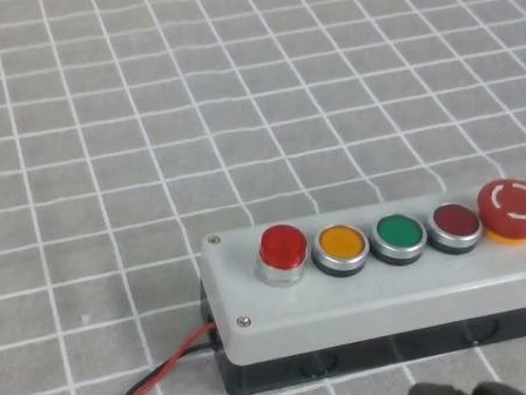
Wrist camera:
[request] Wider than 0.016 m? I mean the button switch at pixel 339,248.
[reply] yep
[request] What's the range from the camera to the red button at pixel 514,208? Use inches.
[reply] 15.1 in or so.
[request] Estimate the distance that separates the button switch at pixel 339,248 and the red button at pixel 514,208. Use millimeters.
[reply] Best guess: 98 mm.
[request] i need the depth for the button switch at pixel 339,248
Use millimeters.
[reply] The button switch at pixel 339,248 sits about 371 mm away.
